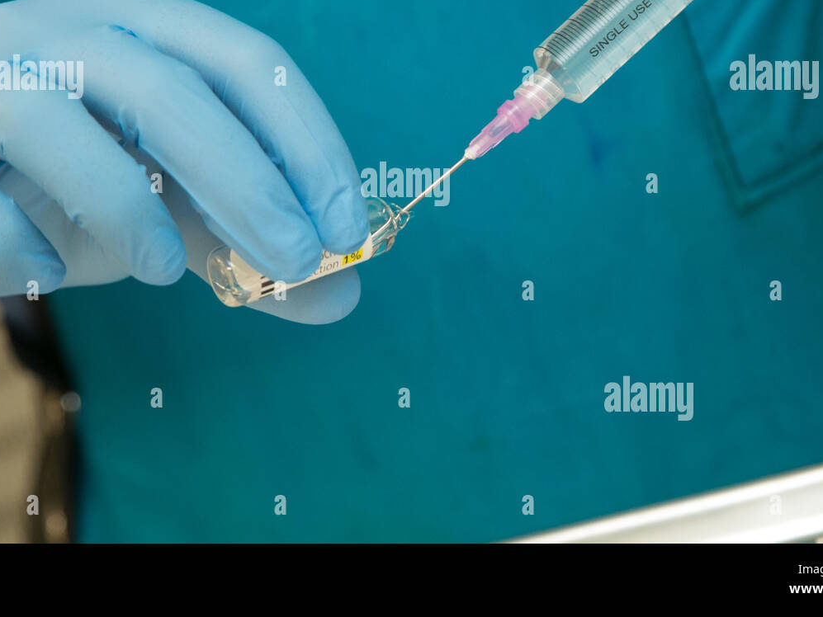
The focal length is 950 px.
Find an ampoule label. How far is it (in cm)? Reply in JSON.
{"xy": [322, 270], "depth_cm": 24.7}
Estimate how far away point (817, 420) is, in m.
0.314
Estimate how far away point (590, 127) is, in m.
0.297
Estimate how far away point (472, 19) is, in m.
0.294
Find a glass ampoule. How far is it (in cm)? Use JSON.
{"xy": [262, 285], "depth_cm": 24.9}
